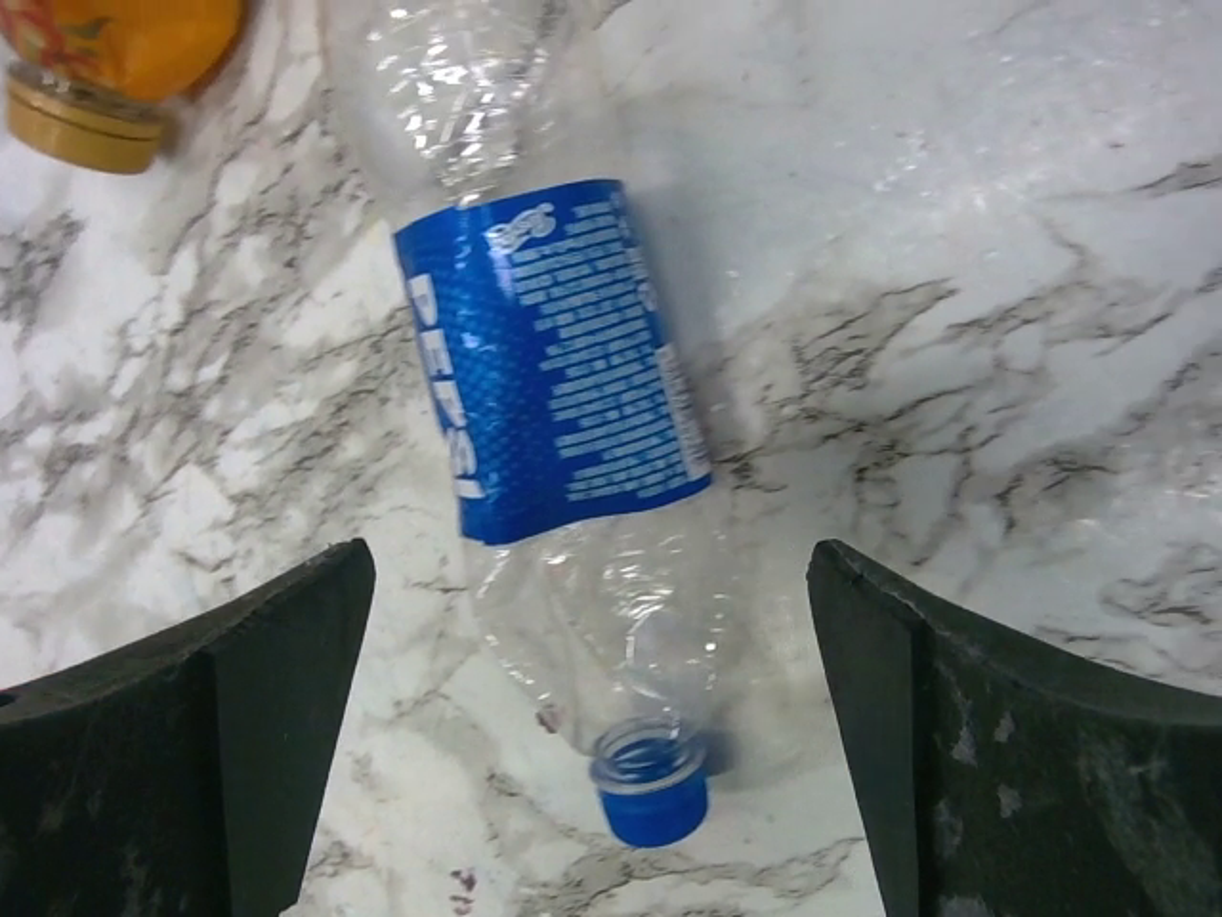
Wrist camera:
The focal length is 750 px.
Can you estimate how wide the cap at (646, 772) actually is in centimetres?

about 3.0 centimeters

What's the z-distance of the bottle at (472, 109) from the camera in centimetres?

about 21.2 centimeters

What's the range from the camera to the cap at (646, 772) in centimetres?

about 20.6 centimeters

